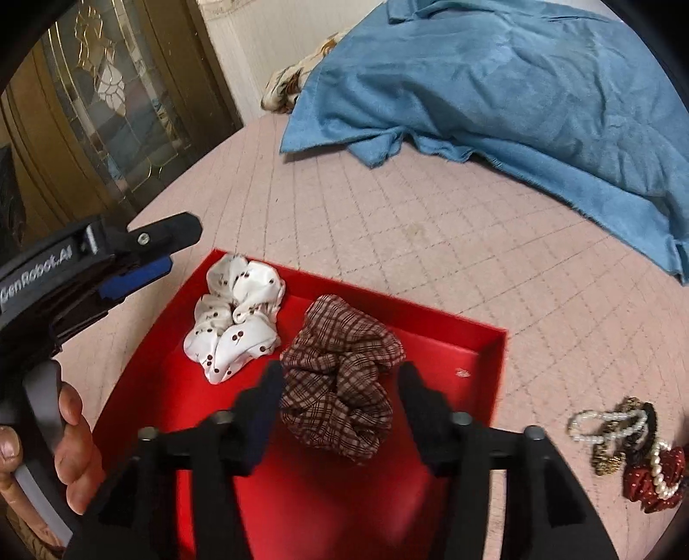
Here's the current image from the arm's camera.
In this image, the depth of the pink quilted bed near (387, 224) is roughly 24.5 centimeters.
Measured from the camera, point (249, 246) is 26.1 centimeters away.
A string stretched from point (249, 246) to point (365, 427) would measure 21.2 centimeters.
